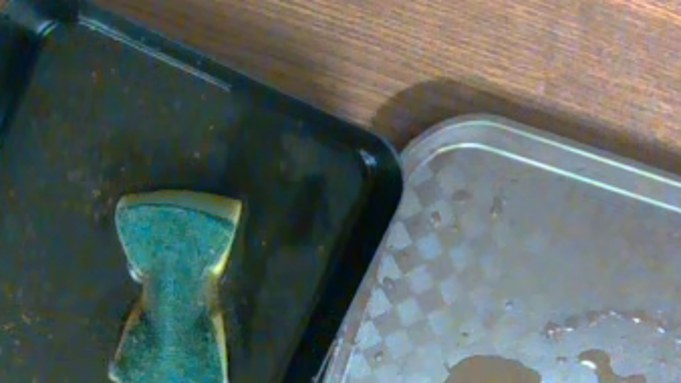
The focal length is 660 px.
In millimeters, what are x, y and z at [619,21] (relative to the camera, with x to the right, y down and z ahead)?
(141, -86, 340)

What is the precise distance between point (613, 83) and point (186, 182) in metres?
0.22

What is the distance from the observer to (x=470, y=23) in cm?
33.1

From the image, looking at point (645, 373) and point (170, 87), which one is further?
point (645, 373)

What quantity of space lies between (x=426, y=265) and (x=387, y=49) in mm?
110

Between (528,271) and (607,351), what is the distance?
2.54 inches

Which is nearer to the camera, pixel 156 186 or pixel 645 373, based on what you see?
pixel 156 186

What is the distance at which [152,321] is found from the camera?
29.5 centimetres

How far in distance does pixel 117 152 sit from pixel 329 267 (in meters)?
0.12

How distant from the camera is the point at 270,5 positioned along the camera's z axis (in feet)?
1.04

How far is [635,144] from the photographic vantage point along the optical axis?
34.6cm

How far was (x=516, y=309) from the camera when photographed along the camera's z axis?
345 millimetres

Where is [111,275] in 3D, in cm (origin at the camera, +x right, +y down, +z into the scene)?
(-11.3, 4.1, 31.7)

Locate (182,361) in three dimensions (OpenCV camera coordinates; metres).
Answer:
(-0.073, 0.079, 0.296)

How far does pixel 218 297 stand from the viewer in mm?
312

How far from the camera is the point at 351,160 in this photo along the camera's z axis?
327 millimetres

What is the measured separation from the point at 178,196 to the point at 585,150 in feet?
0.67

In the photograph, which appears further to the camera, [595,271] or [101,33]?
[595,271]

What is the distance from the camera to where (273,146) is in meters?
0.32

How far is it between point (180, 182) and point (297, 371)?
4.43 inches

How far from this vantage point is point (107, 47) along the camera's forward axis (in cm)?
30.9
